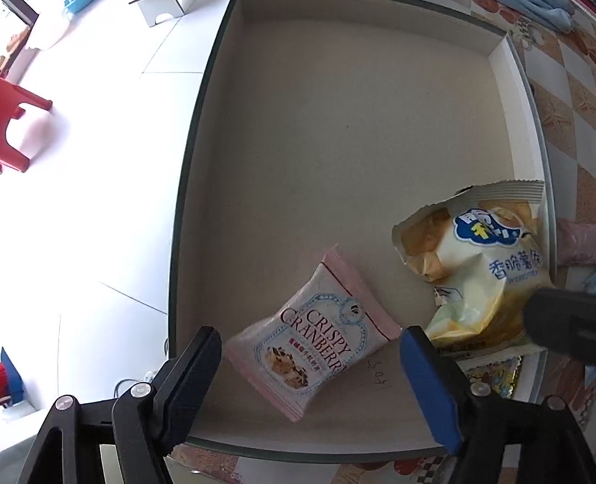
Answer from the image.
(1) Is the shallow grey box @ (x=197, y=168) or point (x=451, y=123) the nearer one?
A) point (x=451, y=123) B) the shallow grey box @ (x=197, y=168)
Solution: B
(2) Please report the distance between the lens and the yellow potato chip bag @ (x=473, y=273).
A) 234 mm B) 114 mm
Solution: B
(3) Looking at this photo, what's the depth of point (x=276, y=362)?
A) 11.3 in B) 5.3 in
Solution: B
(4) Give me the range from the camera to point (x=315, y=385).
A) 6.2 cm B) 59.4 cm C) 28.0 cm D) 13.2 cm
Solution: D
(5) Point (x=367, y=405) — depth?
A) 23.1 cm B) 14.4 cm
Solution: B
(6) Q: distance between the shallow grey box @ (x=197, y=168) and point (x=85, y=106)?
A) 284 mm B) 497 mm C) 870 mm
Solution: B
